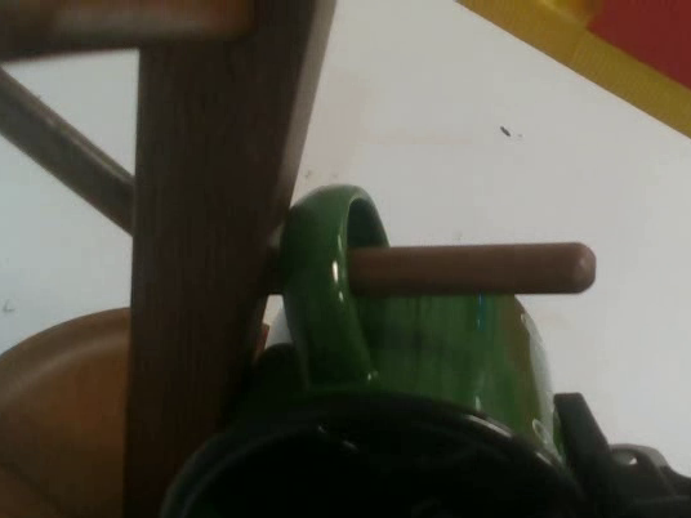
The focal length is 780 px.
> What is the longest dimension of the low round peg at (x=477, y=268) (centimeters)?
approximately 4.5cm
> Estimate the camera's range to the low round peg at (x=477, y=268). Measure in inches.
approximately 5.5in
